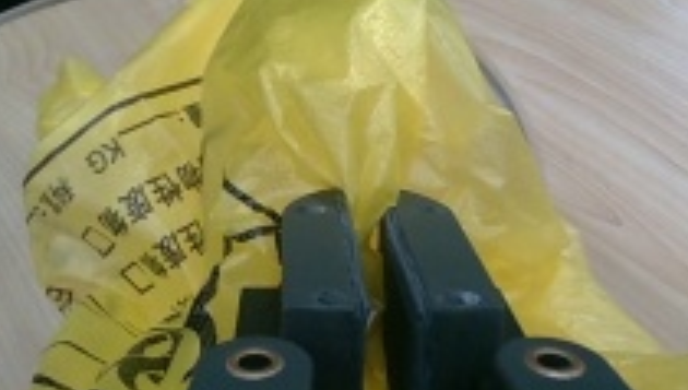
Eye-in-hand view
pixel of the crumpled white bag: No crumpled white bag in this image.
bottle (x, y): Not in the image.
larger camera distance the yellow bag near [348, 93] or point [597, 244]: Point [597, 244].
point [368, 116] range from camera: 11.2 cm.
